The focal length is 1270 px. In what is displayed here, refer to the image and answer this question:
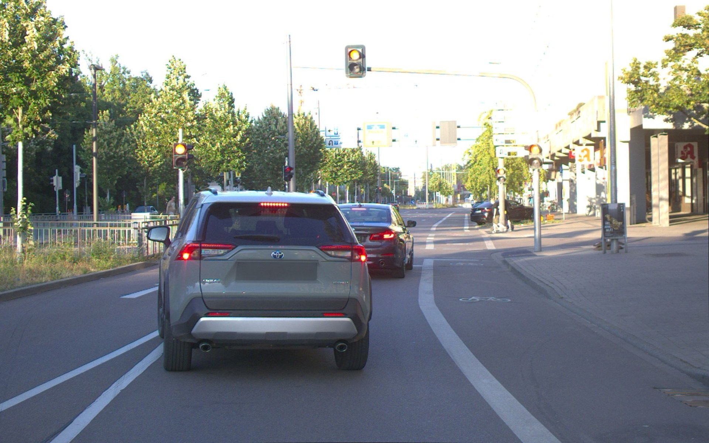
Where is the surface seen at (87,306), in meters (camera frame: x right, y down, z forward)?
(-3.79, 1.28, 18.12)

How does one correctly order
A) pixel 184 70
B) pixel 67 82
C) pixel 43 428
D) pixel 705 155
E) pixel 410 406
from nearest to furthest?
pixel 43 428 < pixel 410 406 < pixel 67 82 < pixel 184 70 < pixel 705 155

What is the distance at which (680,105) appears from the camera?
51045 mm

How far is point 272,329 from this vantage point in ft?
34.4

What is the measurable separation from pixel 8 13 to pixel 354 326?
709 inches

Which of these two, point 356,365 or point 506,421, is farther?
point 356,365

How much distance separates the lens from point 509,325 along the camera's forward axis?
16275mm

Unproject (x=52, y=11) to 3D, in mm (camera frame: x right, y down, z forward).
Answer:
(-6227, -4251, 26335)

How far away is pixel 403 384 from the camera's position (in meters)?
11.1

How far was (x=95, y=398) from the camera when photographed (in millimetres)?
9964

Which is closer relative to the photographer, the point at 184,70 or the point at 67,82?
the point at 67,82

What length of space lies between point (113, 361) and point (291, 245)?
2788 millimetres

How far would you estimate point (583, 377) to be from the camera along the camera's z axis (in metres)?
11.7

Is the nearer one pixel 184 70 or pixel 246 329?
pixel 246 329

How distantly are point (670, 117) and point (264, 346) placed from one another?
4782 cm

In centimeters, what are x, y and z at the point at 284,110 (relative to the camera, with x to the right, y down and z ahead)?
(-387, -604, 7259)

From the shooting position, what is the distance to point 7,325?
50.9 ft

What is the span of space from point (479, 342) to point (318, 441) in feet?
20.8

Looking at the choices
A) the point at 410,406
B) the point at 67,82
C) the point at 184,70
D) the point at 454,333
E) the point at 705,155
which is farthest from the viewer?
the point at 705,155

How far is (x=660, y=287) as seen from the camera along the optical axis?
67.3 ft

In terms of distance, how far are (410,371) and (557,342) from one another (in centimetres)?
301

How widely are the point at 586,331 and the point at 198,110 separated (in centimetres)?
3199

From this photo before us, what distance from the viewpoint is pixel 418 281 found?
79.9ft
